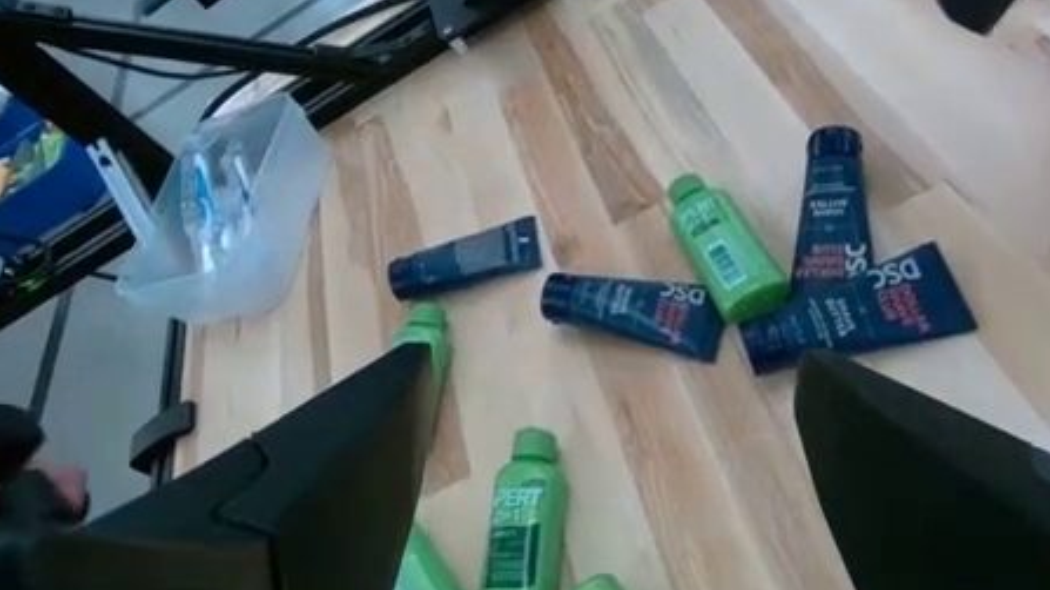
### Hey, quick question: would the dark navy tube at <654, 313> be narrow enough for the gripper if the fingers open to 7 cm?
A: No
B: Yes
B

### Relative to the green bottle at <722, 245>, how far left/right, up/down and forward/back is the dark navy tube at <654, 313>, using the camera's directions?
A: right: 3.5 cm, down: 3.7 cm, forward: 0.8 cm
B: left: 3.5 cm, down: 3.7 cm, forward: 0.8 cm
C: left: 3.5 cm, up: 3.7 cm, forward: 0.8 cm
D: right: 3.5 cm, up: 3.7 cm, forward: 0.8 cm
B

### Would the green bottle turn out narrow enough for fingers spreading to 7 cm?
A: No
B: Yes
B

